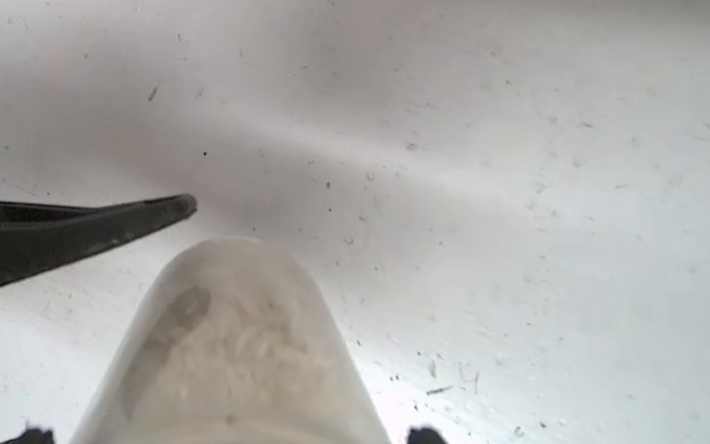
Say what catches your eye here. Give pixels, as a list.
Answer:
- jar [230,423]

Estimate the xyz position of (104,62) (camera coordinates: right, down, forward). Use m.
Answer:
(-0.141, -0.083, 0.313)

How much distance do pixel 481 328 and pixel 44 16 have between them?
0.281 meters

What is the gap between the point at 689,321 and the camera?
10.12 inches

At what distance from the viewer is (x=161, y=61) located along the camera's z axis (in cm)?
30.3

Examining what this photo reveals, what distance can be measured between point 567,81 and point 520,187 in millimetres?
43

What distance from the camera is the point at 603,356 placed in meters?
0.266

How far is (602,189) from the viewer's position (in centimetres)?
25.8

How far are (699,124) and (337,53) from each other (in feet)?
0.454

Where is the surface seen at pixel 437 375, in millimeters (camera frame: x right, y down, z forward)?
(30, 58, 284)

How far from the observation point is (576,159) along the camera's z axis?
25.9 centimetres

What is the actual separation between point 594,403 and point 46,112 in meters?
0.300

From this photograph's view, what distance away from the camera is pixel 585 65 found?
25.4 cm

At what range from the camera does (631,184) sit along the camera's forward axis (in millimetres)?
256

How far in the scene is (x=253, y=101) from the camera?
292 mm
